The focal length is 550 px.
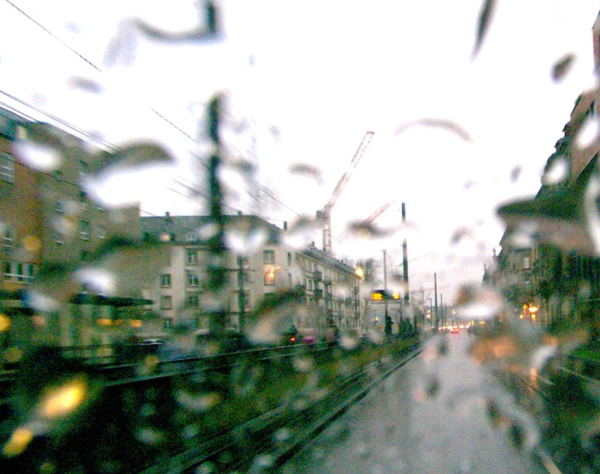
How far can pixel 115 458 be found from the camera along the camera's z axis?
444cm

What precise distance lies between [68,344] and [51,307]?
1.64m

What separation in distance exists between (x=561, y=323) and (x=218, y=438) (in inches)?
1867

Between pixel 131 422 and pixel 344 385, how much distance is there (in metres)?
8.55

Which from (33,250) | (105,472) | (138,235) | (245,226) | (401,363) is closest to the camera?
(105,472)

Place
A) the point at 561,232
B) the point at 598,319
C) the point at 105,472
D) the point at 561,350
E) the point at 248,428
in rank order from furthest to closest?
1. the point at 561,232
2. the point at 598,319
3. the point at 561,350
4. the point at 248,428
5. the point at 105,472

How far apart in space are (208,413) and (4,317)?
17.1 m

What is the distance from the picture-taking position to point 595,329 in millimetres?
38576

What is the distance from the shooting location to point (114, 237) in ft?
202

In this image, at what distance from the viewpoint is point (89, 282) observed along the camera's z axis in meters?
57.2

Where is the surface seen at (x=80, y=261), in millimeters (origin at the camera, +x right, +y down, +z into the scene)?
(-18891, 2650, 56452)

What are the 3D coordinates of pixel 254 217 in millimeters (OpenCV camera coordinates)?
(-700, -297, 10416)

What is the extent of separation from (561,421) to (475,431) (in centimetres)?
162

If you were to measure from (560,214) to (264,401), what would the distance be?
1794 inches

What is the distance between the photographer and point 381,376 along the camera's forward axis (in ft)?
50.8

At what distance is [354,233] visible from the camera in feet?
71.3

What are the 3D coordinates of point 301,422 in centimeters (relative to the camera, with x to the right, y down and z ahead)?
(4, 274, 819)

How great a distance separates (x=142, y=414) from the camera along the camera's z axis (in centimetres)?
482

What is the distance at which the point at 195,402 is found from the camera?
5.68 m

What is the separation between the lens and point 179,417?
5.42 m

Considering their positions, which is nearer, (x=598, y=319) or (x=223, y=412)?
(x=223, y=412)

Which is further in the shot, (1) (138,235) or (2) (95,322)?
(1) (138,235)

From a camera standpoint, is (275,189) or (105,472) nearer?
(105,472)
